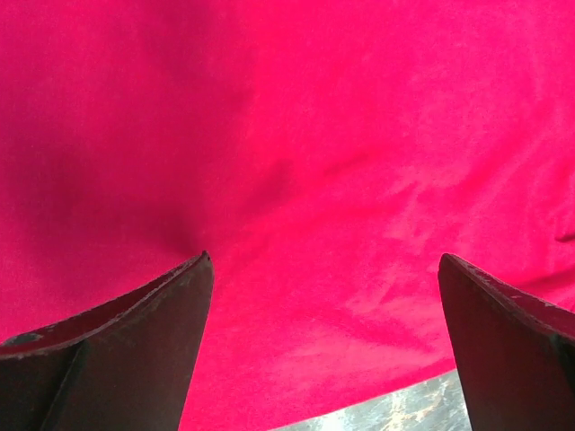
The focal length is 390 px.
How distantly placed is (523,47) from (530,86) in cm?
2.5

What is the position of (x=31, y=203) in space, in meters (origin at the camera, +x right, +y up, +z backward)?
(-0.085, 0.004, -0.139)

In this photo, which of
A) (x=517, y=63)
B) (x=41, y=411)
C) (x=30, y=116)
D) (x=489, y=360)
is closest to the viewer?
(x=41, y=411)

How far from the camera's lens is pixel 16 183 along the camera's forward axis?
0.136 meters

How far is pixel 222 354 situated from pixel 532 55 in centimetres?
24.4

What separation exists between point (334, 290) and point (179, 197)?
3.64 inches

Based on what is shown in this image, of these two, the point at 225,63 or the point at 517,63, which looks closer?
the point at 225,63

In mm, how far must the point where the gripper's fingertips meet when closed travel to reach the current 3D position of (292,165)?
50

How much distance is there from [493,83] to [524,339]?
7.18 inches

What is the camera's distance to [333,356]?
215 millimetres

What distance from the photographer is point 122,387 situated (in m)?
0.087

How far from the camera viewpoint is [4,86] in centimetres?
12.8

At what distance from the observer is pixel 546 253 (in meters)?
0.277

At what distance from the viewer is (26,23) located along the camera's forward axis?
12.6 centimetres

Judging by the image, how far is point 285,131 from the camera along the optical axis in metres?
0.169

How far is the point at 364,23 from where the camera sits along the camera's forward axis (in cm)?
17.0

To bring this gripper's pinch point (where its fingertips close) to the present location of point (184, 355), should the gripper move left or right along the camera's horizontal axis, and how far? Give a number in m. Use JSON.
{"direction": "left", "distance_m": 0.046}

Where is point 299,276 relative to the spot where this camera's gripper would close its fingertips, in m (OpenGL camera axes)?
(-0.008, -0.011, -0.042)

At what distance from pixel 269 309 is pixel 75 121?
111 mm

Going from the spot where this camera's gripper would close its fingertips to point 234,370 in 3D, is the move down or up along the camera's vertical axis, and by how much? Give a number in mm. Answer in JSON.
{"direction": "down", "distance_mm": 55}

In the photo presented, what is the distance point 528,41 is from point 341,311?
0.193 meters

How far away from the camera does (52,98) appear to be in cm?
13.4

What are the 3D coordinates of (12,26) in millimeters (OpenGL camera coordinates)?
(-82, 57, -125)

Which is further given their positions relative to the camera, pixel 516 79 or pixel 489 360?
pixel 516 79

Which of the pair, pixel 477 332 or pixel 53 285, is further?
pixel 53 285

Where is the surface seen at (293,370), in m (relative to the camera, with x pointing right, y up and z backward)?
(0.003, -0.082, -0.205)

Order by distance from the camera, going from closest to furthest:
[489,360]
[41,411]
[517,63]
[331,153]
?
[41,411]
[489,360]
[331,153]
[517,63]
